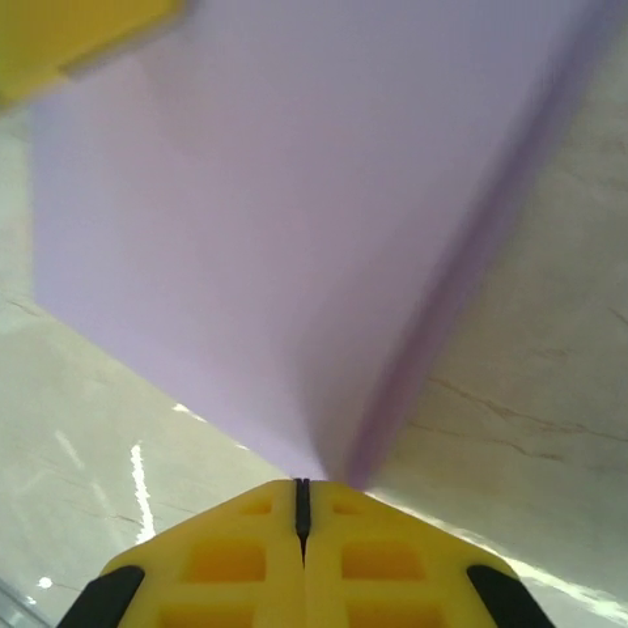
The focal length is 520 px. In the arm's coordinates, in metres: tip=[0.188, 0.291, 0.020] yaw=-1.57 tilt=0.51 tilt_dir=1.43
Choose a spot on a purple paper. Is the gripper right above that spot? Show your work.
Purple paper: pixel (278, 192)
Spot straight below the gripper: (334, 469)
Error right in the image: about -0.010 m
Error up in the image: about 0.054 m
Image right, in the arm's axes = (cos(yaw), sin(yaw)) = (cos(-1.57), sin(-1.57)) = (0.001, -1.000)
Image up, in the arm's axes = (-sin(yaw), cos(yaw)) = (1.000, 0.001)
Move = error right * image right + error up * image up = -0.010 * (0.001, -1.000) + 0.054 * (1.000, 0.001) = (0.054, 0.010) m
Target = tip + move = (0.188, 0.291) + (0.054, 0.010) = (0.242, 0.301) m
Distance to move = sqrt(0.054^2 + 0.010^2) = 0.055 m
Lined up (within 0.02 m)? 0.055 >= 0.02, so no
